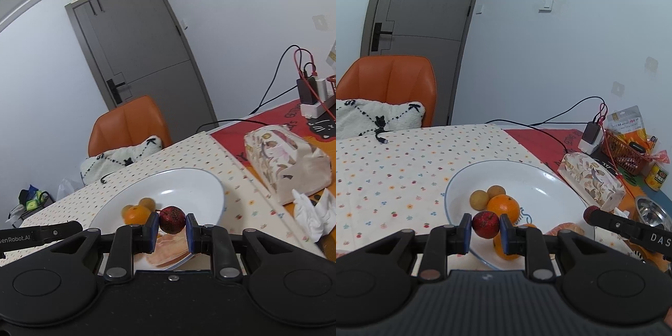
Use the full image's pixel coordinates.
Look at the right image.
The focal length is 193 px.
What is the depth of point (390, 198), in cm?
25.0
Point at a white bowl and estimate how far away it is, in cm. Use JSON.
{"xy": [540, 186], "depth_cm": 31.4}
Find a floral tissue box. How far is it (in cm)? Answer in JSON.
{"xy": [590, 178], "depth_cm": 33.1}
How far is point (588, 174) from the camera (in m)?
0.337
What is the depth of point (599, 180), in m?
0.314
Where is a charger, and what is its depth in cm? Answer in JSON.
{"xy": [590, 136], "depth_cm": 55.7}
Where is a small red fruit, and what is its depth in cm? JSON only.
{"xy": [485, 224], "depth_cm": 13.8}
